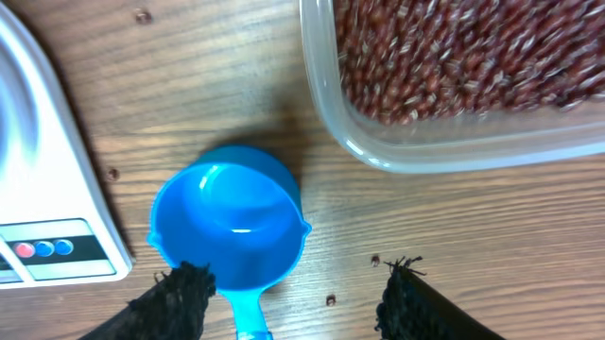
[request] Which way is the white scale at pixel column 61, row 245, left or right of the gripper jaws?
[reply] left
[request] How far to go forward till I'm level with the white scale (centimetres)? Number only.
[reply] 9.8
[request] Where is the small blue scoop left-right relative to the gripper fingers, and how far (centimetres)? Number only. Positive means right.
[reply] -5.2
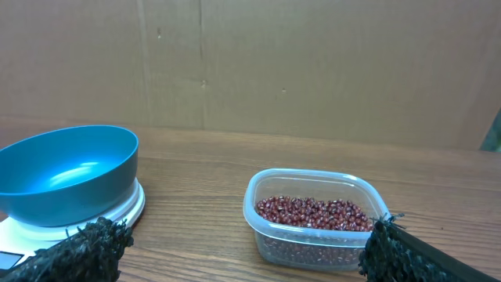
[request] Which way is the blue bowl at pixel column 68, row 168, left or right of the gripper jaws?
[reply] left
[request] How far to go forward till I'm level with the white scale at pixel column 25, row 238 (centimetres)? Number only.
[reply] 13.9
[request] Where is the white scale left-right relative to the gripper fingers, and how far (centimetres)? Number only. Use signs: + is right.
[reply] -25.3
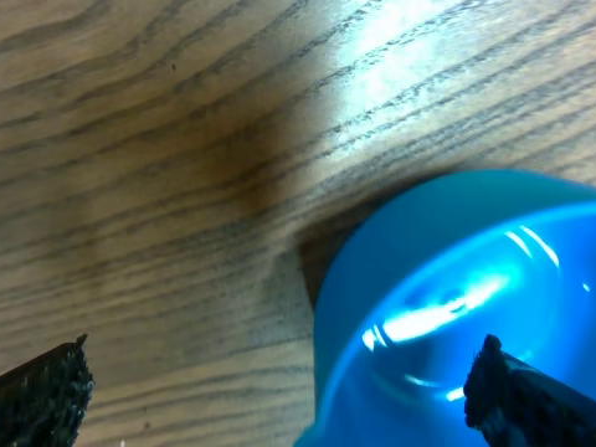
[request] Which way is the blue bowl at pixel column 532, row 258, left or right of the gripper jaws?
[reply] right
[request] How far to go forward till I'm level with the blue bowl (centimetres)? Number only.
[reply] 2.3
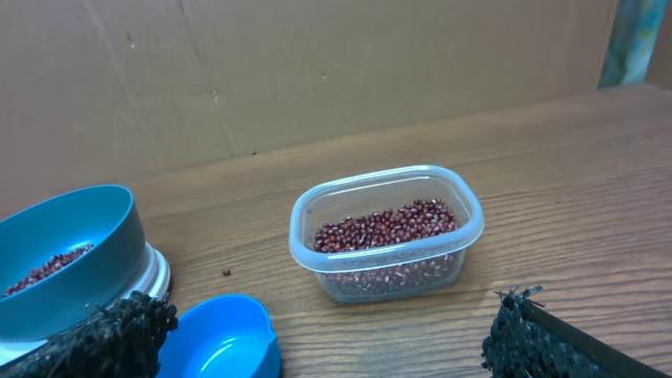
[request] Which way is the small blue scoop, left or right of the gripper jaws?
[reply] left
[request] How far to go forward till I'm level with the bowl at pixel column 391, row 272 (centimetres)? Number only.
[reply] 14.3
